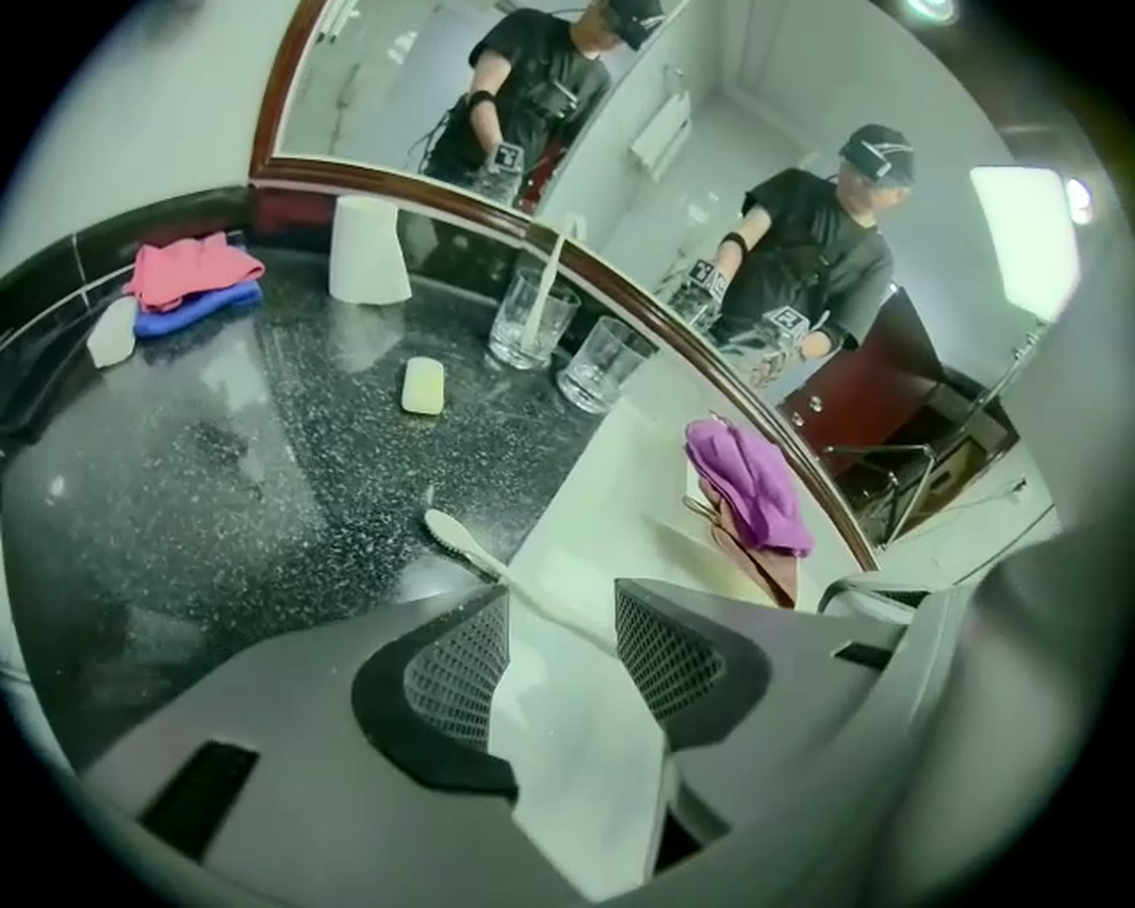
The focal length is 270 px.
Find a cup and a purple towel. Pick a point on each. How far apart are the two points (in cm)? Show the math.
Cup: pixel (612, 352), depth: about 26.2 cm
Purple towel: pixel (747, 469), depth: about 23.4 cm
Difference across the image: about 17.9 cm
Depth difference = 26.2 - 23.4 = 2.8 cm
Straight-line distance = sqrt(difference across the image^2 + depth difference^2) = sqrt(17.9^2 + 2.8^2) = 18.1 cm
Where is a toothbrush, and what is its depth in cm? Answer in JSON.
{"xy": [451, 534], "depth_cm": 14.9}
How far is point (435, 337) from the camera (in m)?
0.260
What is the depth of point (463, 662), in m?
0.073
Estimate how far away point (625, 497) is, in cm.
25.8
